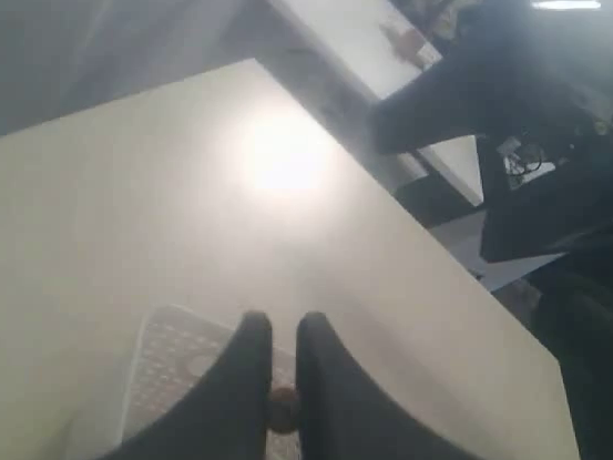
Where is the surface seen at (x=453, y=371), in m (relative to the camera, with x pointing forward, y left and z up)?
(0.649, -0.171, -0.165)

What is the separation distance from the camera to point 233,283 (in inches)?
19.03

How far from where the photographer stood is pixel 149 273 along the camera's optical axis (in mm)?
425

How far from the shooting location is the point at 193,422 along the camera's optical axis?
0.237 feet

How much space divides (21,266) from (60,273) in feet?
0.081

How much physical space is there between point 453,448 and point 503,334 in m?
0.821

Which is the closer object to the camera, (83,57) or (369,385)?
(369,385)

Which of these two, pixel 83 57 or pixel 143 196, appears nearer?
pixel 143 196

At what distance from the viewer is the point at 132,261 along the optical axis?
0.421 m

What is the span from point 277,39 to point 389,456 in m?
1.240

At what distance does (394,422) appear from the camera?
0.245ft

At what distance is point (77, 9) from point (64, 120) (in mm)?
409

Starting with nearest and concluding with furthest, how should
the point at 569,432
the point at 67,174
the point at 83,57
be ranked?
1. the point at 67,174
2. the point at 569,432
3. the point at 83,57

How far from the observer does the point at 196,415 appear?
0.245 feet

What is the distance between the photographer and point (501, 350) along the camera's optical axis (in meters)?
0.784

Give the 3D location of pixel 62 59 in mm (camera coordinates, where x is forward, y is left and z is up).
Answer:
(843, 382, 267)

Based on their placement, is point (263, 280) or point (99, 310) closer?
point (99, 310)

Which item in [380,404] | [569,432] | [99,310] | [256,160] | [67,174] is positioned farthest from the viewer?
[569,432]

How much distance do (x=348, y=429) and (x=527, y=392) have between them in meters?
0.762

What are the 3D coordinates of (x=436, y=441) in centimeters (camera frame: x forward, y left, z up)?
(6.9, -1.6, -2.6)

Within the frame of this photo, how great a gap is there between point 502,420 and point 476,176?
2.658 feet

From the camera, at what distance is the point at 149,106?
57.0 centimetres

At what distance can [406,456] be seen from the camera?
2.54 inches
